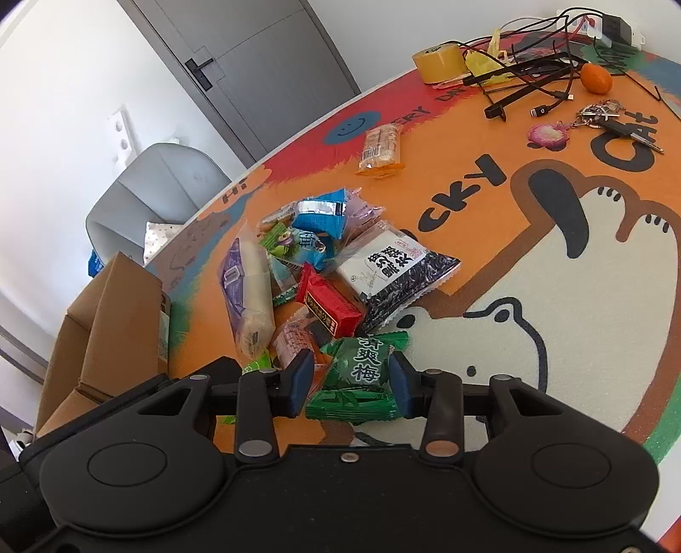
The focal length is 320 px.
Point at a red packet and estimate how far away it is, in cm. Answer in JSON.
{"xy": [329, 306], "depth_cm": 20.3}
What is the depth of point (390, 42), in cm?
109.3
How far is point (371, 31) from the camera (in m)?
1.13
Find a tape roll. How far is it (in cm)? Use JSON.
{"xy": [439, 61], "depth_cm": 38.6}
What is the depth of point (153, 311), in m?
0.31
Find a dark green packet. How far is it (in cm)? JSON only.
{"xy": [357, 374], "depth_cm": 15.8}
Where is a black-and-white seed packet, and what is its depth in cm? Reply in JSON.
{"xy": [395, 272], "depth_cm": 18.7}
